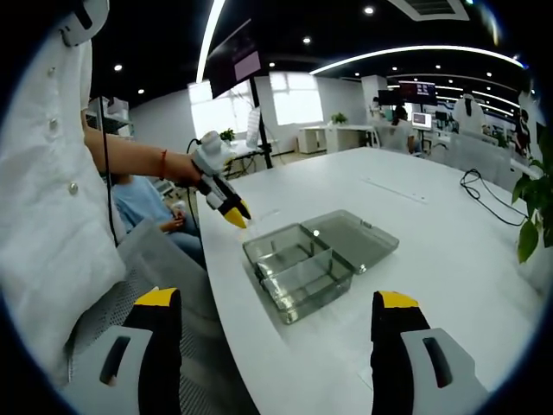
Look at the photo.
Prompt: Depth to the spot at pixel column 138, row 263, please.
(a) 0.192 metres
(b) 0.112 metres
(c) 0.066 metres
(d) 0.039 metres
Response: a

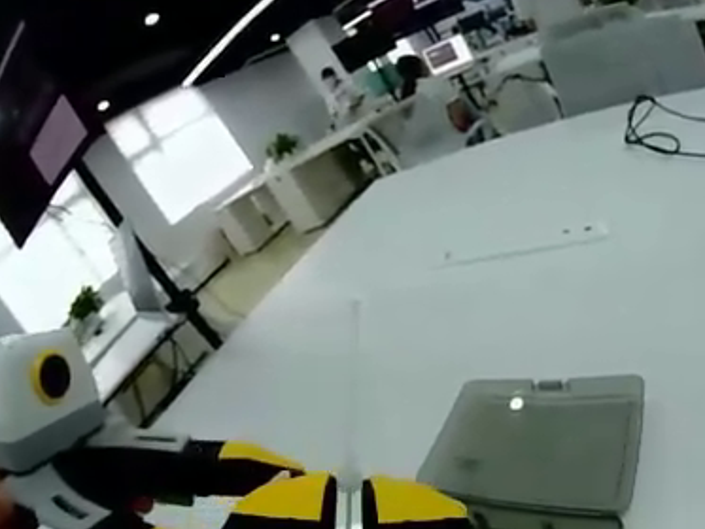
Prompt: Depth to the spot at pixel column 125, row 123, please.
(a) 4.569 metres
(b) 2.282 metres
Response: a

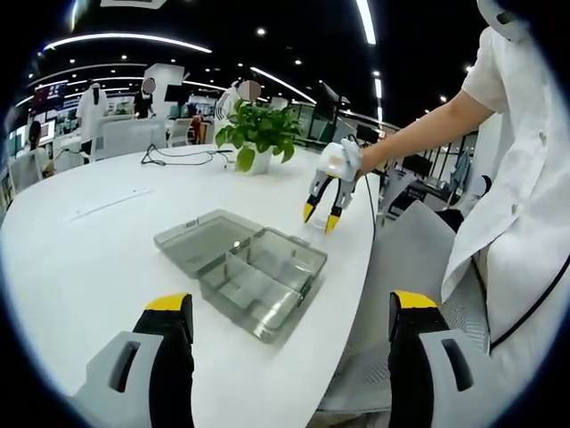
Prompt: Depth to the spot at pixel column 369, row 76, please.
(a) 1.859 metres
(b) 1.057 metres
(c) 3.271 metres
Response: c

